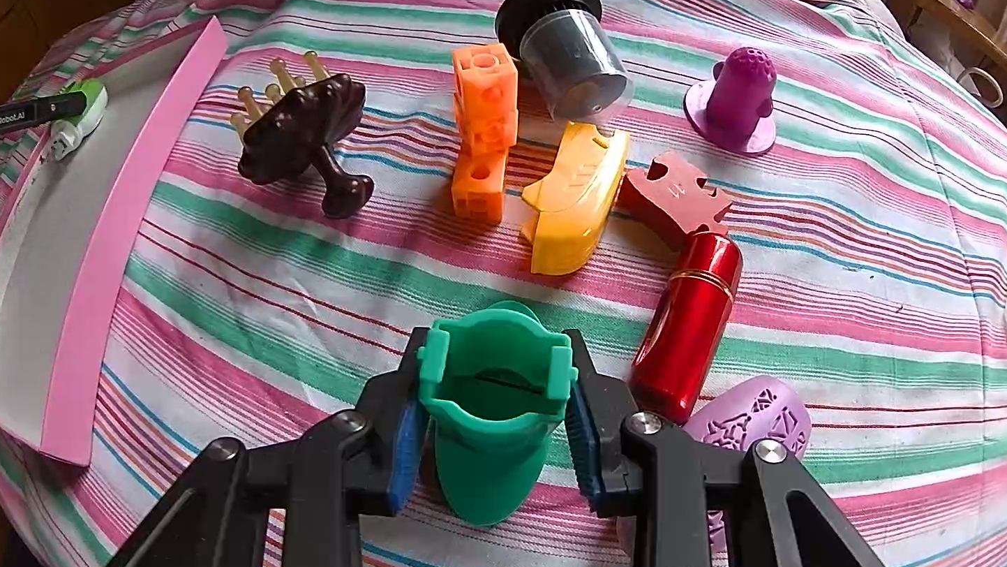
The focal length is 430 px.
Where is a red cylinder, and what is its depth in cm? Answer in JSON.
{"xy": [687, 326], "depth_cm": 12.4}
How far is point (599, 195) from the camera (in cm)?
14.8
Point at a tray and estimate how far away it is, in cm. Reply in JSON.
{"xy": [135, 186], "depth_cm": 16.7}
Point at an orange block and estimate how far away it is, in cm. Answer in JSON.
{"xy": [484, 130], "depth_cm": 15.8}
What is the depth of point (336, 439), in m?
0.071
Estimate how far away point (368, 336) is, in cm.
14.7
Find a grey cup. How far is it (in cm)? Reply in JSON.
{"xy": [568, 54], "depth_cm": 17.5}
